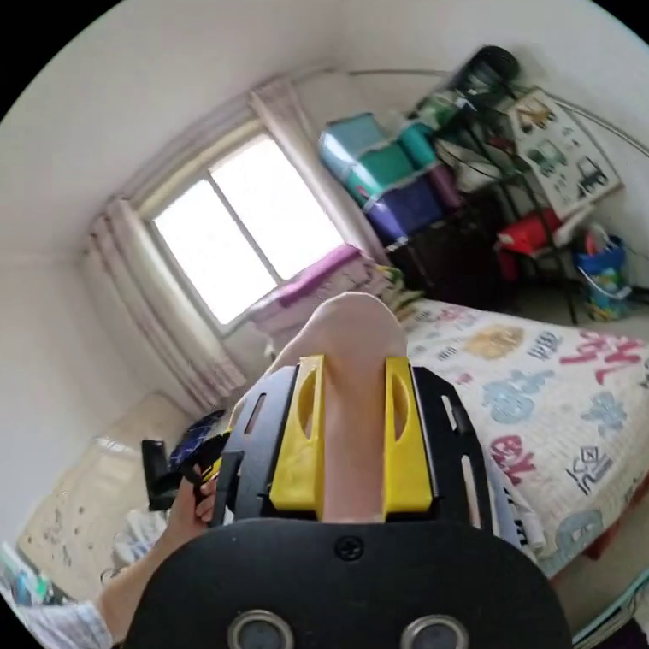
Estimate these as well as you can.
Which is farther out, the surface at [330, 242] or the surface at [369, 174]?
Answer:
surface at [330, 242]
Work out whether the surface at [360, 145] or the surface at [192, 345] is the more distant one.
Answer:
surface at [192, 345]
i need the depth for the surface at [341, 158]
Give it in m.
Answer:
1.84
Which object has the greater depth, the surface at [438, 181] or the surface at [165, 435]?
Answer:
surface at [165, 435]
